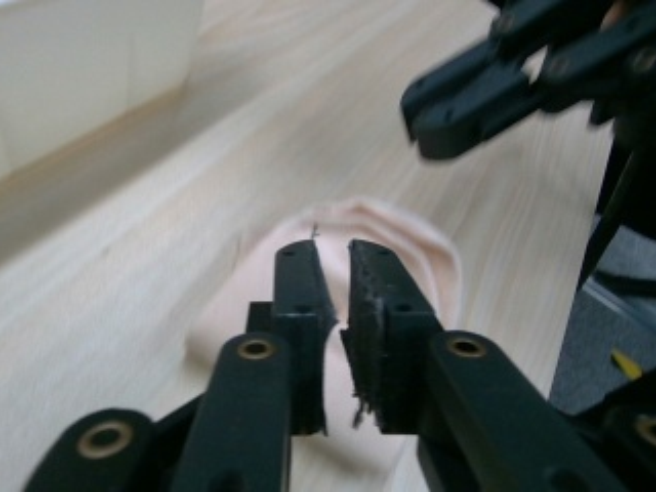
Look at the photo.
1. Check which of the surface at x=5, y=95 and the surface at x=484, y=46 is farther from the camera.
surface at x=484, y=46
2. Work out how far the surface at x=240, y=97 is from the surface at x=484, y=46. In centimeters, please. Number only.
13.2
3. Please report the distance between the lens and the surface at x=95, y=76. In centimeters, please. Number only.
16.2
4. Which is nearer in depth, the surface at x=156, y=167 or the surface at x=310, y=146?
surface at x=156, y=167
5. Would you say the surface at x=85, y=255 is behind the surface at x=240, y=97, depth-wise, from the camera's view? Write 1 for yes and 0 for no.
0
